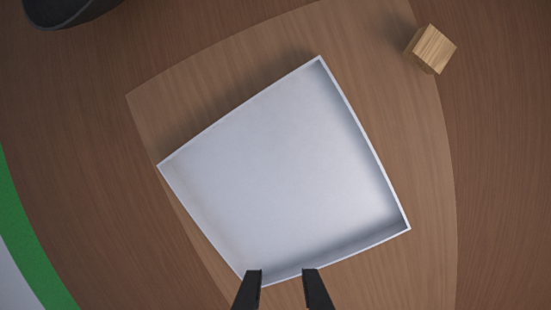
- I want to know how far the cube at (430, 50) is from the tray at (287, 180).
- The actual distance between the cube at (430, 50) and the tray at (287, 180) is close to 15.0 cm.
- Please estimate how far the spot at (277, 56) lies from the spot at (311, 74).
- Straight-line distance, the spot at (277, 56) to the spot at (311, 74): 3.0 cm.
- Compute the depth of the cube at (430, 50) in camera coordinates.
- From the lens, the cube at (430, 50) is about 14.8 cm away.
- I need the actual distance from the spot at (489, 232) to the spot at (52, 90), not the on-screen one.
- In the real scene, the spot at (489, 232) and the spot at (52, 90) are separated by 53.6 cm, point to point.
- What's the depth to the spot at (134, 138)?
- In this image, the depth of the spot at (134, 138) is roughly 24.2 cm.
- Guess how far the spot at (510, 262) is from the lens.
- The z-distance from the camera to the spot at (510, 262) is 20.3 cm.
